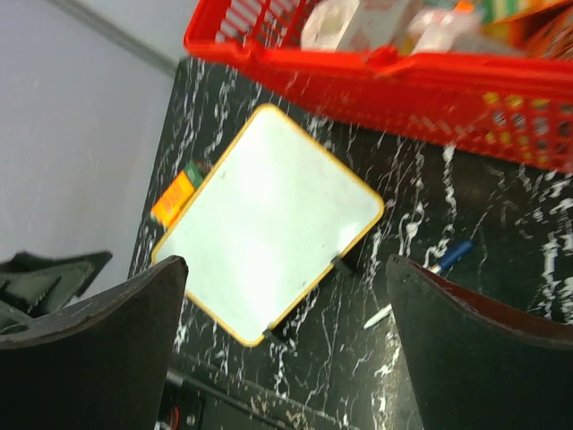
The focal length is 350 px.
How far laterally do the gripper fingers have to travel to be aligned with the marker near (464, 246)? Answer in cm. Tell me briefly.
19.8 cm right, roughly.
Figure out the distance from the fingertips to the whiteboard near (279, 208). Answer in cm. Tell me briefly.
Around 32.4 cm, I'd say.
distance from camera to the marker near (464, 246)? Answer in cm. Tell me briefly.
It's 39.1 cm away.
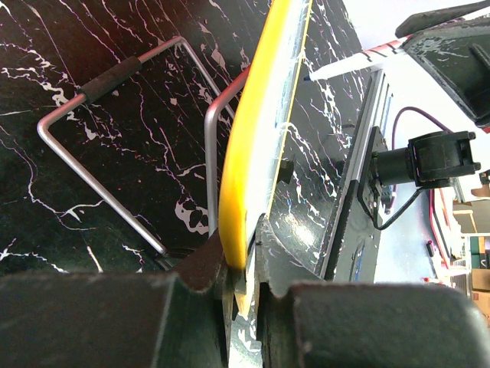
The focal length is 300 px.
How far laterally do the gripper fingers have to travel to be aligned with the marker near (373, 57)? Answer in cm. Tell me briefly.
8.1 cm right, roughly.
distance from camera to the marker near (373, 57)? Answer in cm. Tell me briefly.
It's 18.6 cm away.
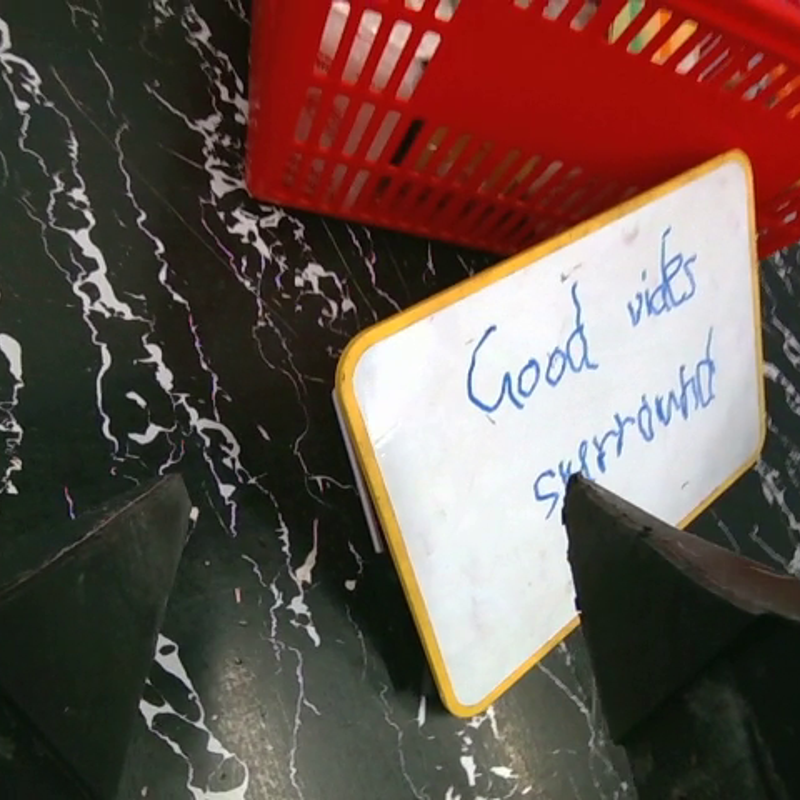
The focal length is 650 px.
How far laterally do the gripper fingers have to travel to be aligned with the whiteboard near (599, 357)? Answer in cm. Tell me briefly.
11.4 cm right, roughly.
distance from camera to the whiteboard? Answer in cm. Tell me briefly.
It's 33.1 cm away.
